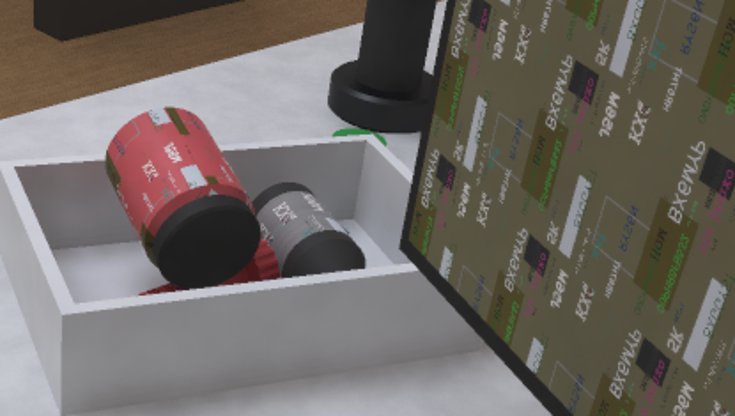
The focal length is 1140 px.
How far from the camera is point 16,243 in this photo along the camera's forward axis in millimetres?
755

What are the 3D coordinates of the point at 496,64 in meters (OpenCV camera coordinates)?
(0.062, -0.069, 0.570)

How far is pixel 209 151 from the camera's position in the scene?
2.455ft

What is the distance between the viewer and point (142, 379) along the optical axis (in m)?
0.690

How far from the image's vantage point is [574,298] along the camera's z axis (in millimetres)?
529

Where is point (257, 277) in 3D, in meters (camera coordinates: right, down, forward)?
(-0.076, 0.048, 0.789)

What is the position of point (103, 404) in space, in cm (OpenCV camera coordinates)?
(-16.3, 12.1, 68.6)

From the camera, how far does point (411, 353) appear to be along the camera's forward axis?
0.783 meters

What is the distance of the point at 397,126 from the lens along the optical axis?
111.7 cm

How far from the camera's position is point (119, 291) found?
0.802 meters

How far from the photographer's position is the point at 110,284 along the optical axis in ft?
2.652

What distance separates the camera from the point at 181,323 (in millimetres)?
683
